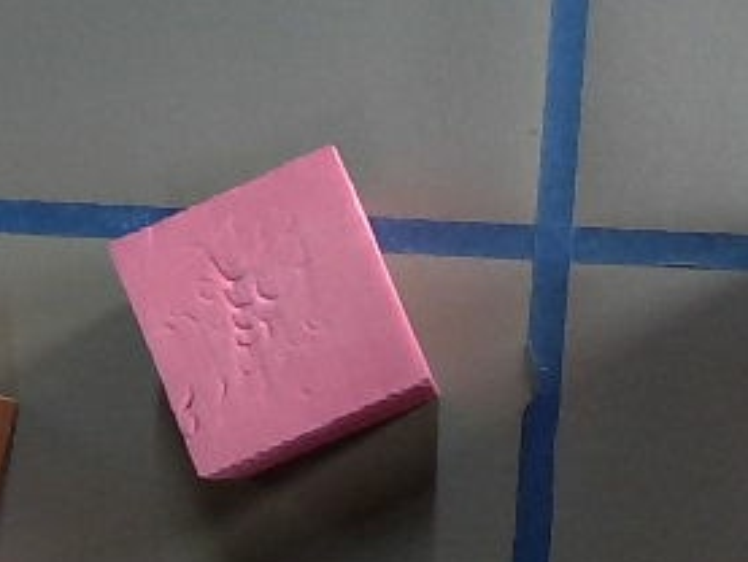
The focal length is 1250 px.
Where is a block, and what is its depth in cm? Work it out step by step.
Position in the image: (268, 312)
Edge pixels: (158, 366), (387, 270)
Size in pixels = √((387 - 158)² + (366 - 270)²) = 248 px
True size ≈ 5.9 cm
Depth = focal length · true size / size in pixels = 1250 · 5.9 / 248 = 29.7 cm
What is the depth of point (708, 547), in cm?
33.9
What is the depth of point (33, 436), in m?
0.361
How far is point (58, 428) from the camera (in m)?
0.360
